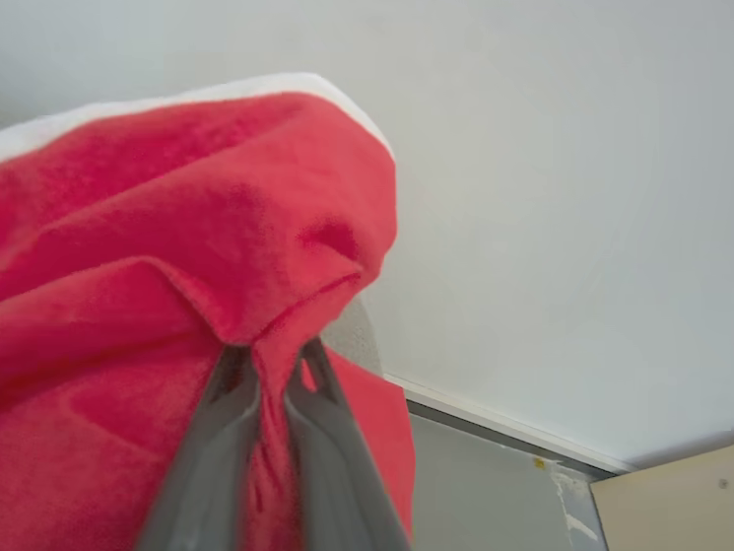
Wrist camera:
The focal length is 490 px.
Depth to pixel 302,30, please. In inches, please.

12.6

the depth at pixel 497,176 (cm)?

39.8

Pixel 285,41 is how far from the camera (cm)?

32.3

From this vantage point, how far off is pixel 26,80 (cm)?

32.4

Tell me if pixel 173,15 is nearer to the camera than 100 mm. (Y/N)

N

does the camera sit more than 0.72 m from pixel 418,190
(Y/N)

N

